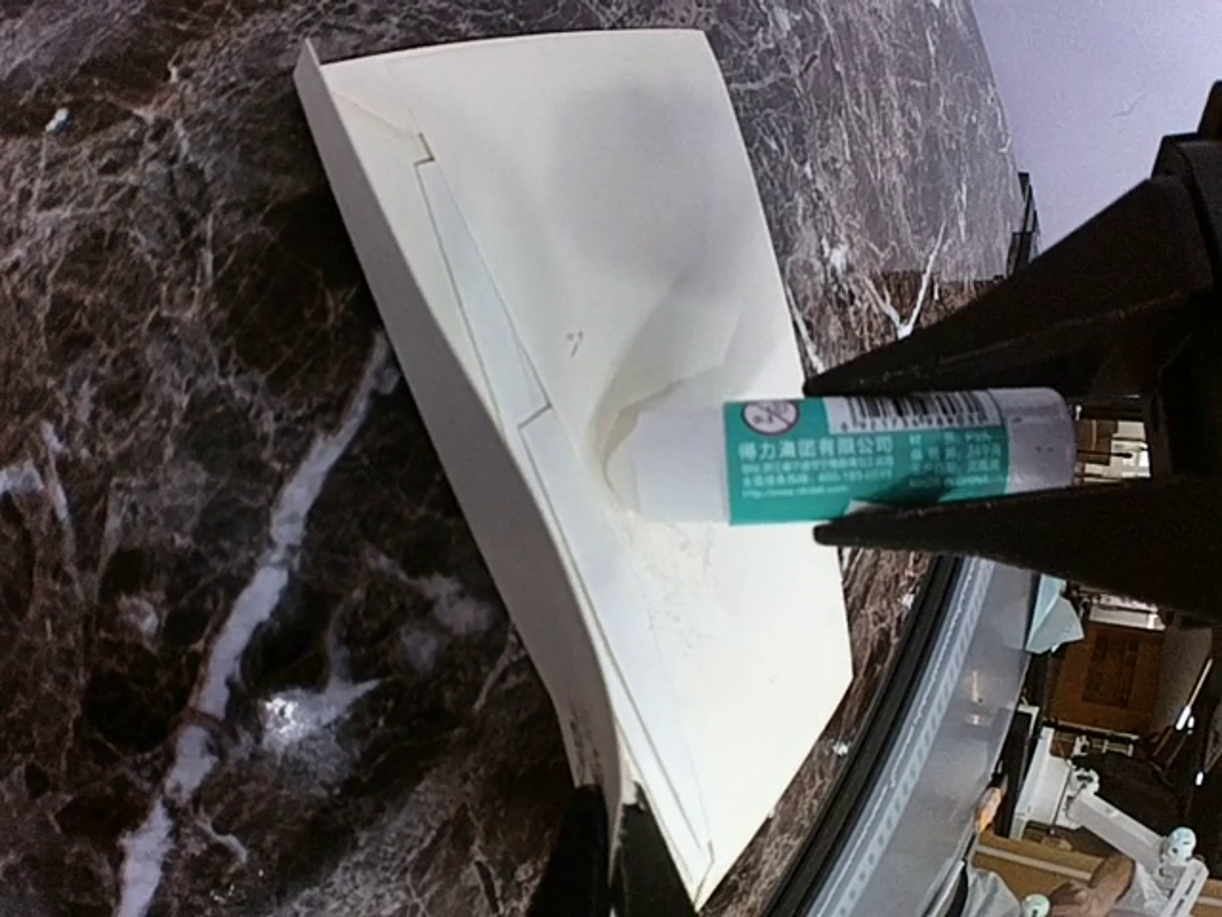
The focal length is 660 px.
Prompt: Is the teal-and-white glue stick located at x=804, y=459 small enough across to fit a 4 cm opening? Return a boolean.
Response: True

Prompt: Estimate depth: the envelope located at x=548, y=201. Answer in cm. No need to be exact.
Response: The camera is 11 cm from the envelope located at x=548, y=201.

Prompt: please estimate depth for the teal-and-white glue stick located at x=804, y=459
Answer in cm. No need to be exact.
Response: The camera is 11 cm from the teal-and-white glue stick located at x=804, y=459.

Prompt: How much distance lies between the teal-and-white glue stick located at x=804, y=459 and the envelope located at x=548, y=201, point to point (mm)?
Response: Close to 63 mm.

